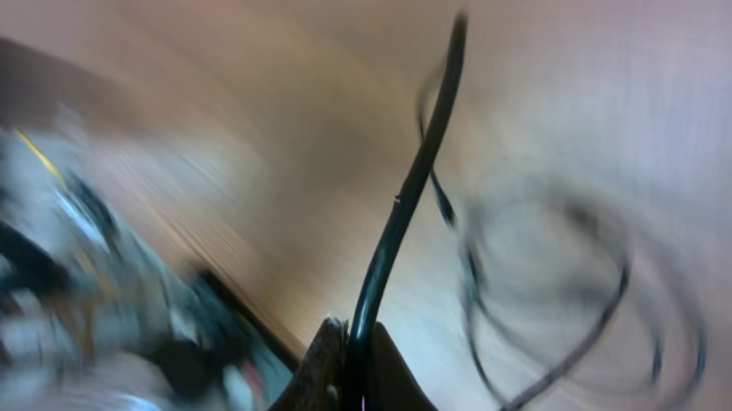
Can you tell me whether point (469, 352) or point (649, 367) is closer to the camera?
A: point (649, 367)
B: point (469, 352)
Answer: A
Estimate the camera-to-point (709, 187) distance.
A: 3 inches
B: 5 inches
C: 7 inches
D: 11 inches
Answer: D
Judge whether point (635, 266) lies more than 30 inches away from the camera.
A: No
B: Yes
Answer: A
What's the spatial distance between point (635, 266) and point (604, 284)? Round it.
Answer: 1 inch.
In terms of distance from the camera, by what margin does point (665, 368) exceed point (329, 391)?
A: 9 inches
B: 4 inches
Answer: A
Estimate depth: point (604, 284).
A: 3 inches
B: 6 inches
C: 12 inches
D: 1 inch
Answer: C
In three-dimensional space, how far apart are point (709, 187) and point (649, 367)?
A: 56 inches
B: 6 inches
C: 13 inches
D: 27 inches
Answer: B
